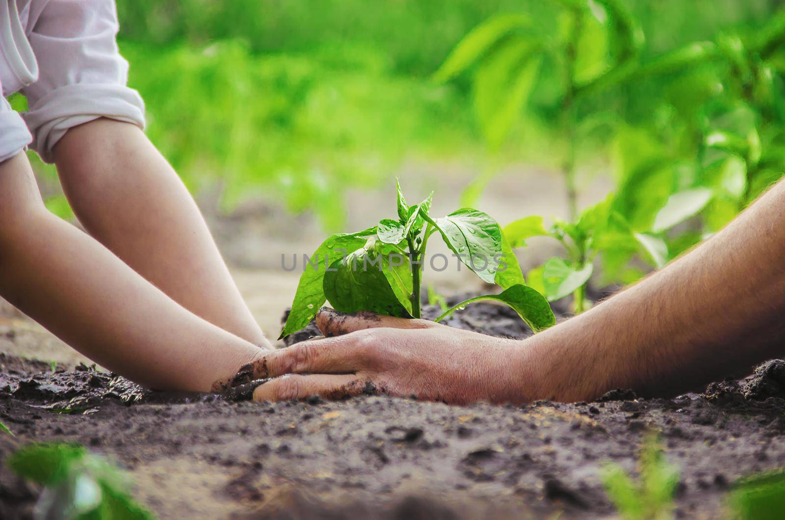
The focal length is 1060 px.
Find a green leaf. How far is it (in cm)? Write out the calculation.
Position in the image: (520, 305)
Endpoints: (445, 311), (552, 311)
Size in pixels = 552 - 445 = 107 px
Actual size ≈ 6.8 cm
Depth = focal length · actual size / size in pixels = 1060 · 6.8 / 107 = 67.4 cm
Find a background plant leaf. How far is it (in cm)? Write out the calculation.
Position in the image: (479, 43)
Endpoints: (433, 78), (518, 13)
Size in pixels = √((518 - 433)² + (78 - 13)²) = 107 px
Actual size ≈ 9.9 cm
Depth = focal length · actual size / size in pixels = 1060 · 9.9 / 107 = 98.1 cm
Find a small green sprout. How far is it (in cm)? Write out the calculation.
Position in the image: (404, 262)
Endpoints: (302, 274), (516, 262)
Size in pixels = √((516 - 302)² + (274 - 262)²) = 214 px
Actual size ≈ 13.7 cm
Depth = focal length · actual size / size in pixels = 1060 · 13.7 / 214 = 67.9 cm
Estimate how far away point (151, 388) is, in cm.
69.0
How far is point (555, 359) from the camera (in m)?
0.637
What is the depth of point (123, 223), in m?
0.774
